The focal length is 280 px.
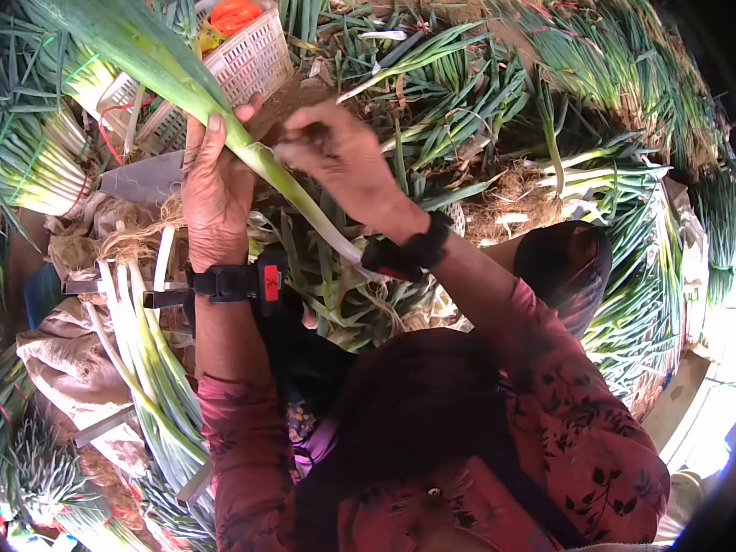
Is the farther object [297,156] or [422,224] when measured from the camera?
[422,224]

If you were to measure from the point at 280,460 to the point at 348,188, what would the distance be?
291 millimetres

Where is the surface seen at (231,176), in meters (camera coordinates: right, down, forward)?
(-0.137, -0.102, 0.250)

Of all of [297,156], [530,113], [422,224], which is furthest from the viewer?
[530,113]

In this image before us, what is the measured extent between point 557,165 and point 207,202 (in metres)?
0.875

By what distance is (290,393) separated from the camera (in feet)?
1.094

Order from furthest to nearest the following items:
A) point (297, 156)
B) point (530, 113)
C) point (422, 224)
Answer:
1. point (530, 113)
2. point (422, 224)
3. point (297, 156)

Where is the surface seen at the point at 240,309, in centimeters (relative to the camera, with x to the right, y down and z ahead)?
(-12.8, 3.4, 26.4)

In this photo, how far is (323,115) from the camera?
0.219 metres

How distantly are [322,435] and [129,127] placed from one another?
2.389 feet

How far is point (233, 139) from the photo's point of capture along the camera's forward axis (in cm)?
22.4

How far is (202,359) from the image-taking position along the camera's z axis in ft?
0.824

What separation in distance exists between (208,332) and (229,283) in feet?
0.184

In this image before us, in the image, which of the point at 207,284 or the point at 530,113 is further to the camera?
the point at 530,113

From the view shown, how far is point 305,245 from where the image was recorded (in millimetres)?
693

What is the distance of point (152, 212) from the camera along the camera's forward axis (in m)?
0.566

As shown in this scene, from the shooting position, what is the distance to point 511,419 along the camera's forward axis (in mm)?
230

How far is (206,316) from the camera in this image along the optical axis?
244 millimetres

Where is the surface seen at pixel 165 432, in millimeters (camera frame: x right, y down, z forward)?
(-488, 397, 483)

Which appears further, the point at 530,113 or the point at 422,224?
the point at 530,113

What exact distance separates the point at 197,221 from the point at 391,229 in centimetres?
18.0

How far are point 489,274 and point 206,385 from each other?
1.035 ft

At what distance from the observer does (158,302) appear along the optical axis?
0.325 metres
